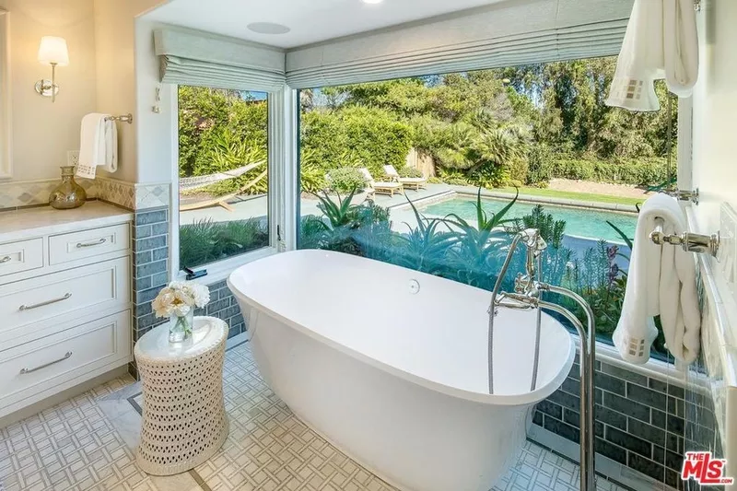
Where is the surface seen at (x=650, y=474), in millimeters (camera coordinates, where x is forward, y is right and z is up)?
(1921, 1256, -1020)

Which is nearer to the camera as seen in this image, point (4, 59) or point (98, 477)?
point (98, 477)

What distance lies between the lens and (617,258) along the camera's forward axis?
209 centimetres

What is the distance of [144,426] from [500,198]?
7.18ft

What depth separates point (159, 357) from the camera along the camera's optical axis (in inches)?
78.0

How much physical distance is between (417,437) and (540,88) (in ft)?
5.88

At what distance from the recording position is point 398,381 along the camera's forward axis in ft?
5.28

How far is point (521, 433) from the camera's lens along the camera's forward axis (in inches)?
62.9

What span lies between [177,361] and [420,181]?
179cm

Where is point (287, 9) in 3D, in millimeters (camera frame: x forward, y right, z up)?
(2375, -443, 1297)

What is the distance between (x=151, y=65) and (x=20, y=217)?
3.75 ft

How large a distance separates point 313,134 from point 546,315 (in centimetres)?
226

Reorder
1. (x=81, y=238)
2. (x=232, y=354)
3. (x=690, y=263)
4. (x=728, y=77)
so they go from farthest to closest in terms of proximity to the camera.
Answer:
1. (x=232, y=354)
2. (x=81, y=238)
3. (x=690, y=263)
4. (x=728, y=77)

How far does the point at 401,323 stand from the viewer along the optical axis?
103 inches

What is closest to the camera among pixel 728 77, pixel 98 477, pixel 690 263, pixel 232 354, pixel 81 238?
pixel 728 77

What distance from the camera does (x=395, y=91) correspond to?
114 inches

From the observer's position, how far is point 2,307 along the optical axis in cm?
217

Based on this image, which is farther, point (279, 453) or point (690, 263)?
point (279, 453)

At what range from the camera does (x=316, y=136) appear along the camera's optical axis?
3404 millimetres

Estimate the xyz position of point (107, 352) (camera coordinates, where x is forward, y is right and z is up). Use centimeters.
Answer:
(262, -158, -65)

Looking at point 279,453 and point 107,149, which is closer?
point 279,453

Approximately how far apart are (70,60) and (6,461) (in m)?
2.31

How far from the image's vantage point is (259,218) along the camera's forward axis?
3.53 meters
